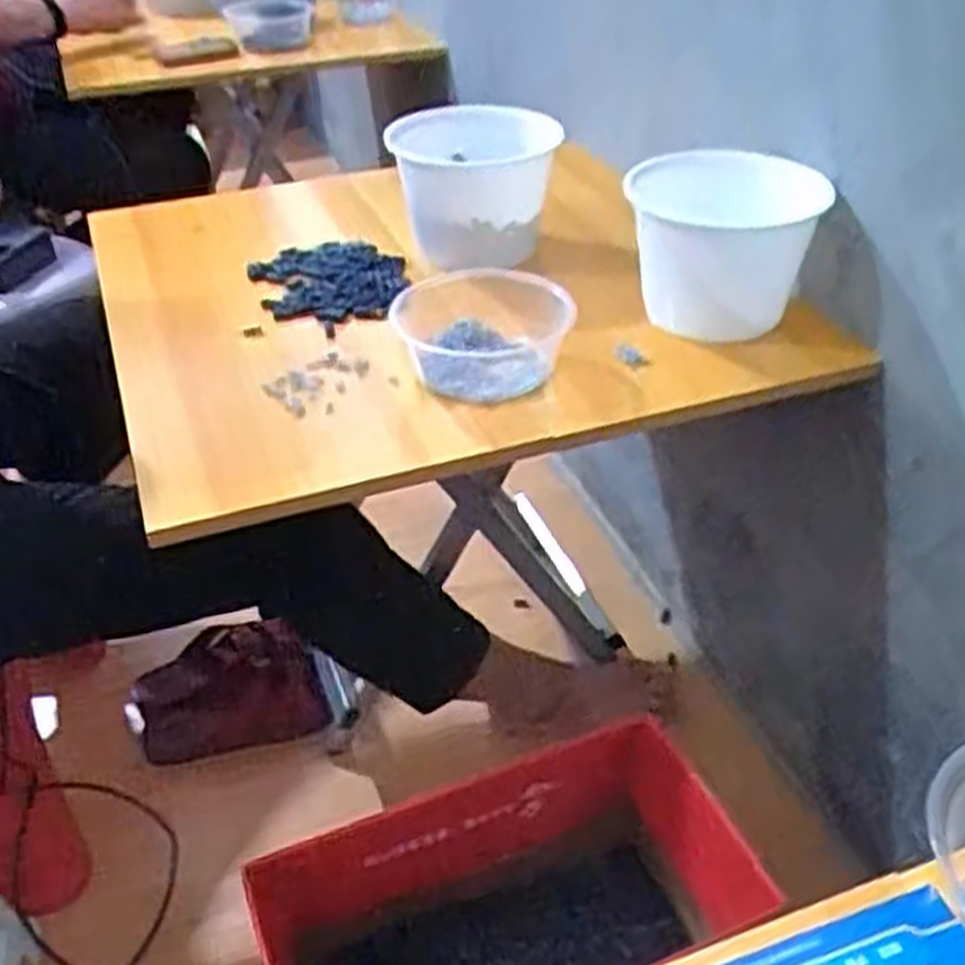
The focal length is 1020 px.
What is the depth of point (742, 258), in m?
0.789
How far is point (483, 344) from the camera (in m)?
0.819
